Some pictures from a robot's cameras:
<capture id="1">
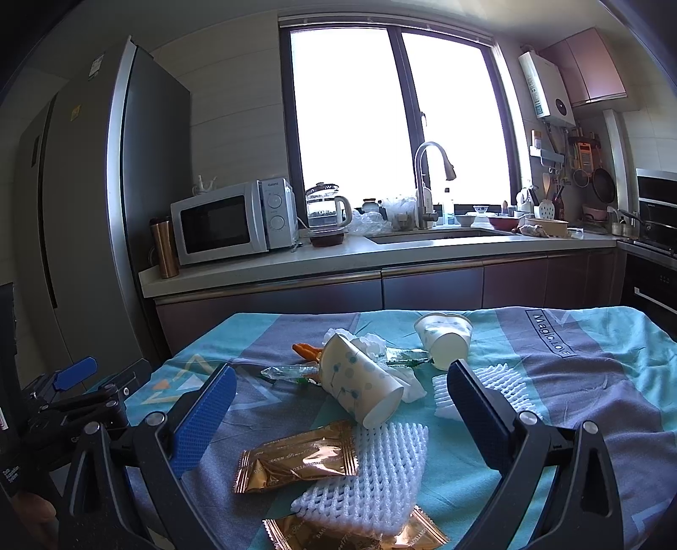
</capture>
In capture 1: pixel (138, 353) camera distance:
62.9 cm
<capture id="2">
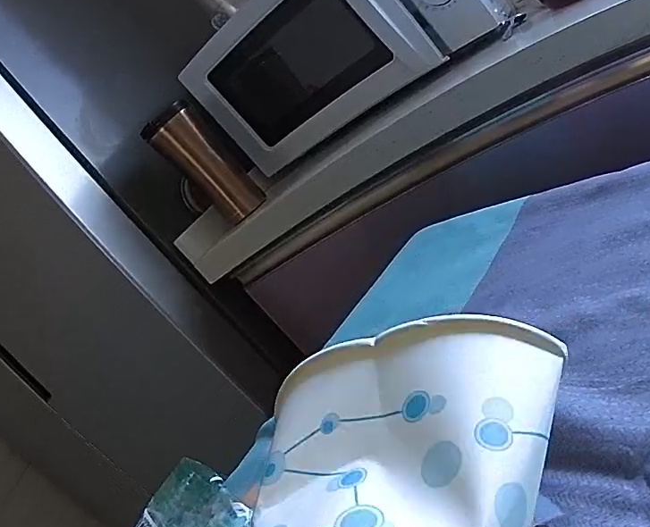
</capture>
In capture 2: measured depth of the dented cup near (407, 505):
9.7 cm
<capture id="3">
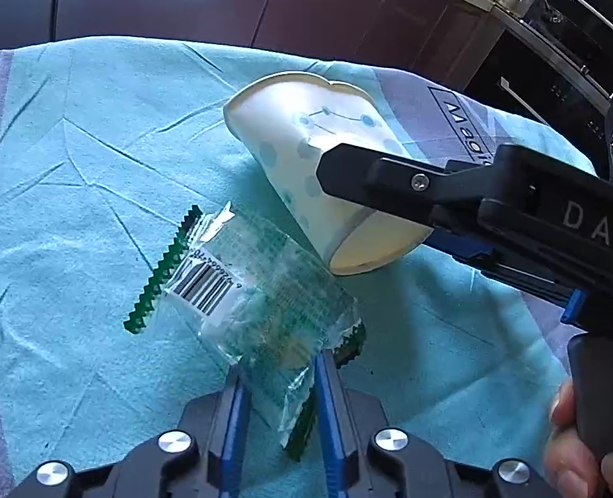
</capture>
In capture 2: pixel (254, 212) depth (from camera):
79.1 cm
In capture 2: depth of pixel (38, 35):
77.6 cm
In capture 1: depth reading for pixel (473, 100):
116.9 cm
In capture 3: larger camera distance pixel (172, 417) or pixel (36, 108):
pixel (36, 108)
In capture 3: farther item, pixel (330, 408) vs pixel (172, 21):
pixel (172, 21)
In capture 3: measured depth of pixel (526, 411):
16.7 cm
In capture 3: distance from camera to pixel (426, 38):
105.5 cm
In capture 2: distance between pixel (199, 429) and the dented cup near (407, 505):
84.4 cm
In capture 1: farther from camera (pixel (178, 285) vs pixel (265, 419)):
pixel (178, 285)
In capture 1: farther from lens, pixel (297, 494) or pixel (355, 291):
pixel (355, 291)
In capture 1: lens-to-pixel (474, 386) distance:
8.3 cm
